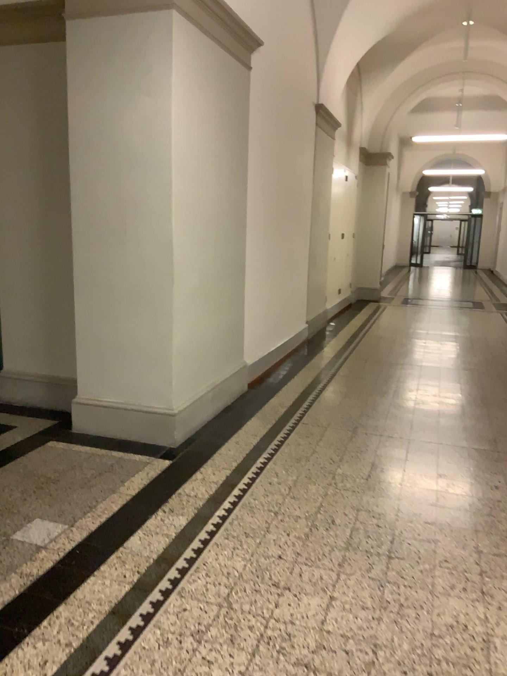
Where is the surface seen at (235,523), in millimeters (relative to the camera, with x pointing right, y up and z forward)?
(-90, -994, 2924)

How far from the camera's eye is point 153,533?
2.79m

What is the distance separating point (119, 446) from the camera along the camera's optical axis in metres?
3.84

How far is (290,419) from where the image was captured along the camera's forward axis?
4.50 meters

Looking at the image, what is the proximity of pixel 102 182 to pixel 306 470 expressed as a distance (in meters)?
2.29

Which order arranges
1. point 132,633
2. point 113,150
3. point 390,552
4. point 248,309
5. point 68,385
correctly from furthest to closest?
1. point 248,309
2. point 68,385
3. point 113,150
4. point 390,552
5. point 132,633

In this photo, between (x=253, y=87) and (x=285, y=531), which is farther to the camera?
(x=253, y=87)

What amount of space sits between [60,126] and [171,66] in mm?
1227

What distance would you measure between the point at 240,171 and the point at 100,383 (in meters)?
2.02

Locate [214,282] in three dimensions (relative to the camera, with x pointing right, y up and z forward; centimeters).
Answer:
(-30, 37, 435)

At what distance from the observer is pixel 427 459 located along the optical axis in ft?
12.5

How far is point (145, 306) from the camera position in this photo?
3.77 metres

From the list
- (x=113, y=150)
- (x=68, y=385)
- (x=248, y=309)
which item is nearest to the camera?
(x=113, y=150)

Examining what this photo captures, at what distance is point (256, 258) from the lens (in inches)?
195

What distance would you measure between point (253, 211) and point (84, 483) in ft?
8.58

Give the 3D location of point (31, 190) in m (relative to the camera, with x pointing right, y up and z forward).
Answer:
(-1.71, 1.08, 4.37)

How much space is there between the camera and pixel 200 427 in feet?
13.9

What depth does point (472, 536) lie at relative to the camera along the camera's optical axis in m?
2.87

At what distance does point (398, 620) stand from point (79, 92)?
3474 mm

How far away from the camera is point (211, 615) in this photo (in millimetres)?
2221

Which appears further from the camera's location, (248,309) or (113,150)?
(248,309)

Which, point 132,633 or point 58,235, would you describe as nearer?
point 132,633

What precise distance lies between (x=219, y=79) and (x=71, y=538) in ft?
10.6
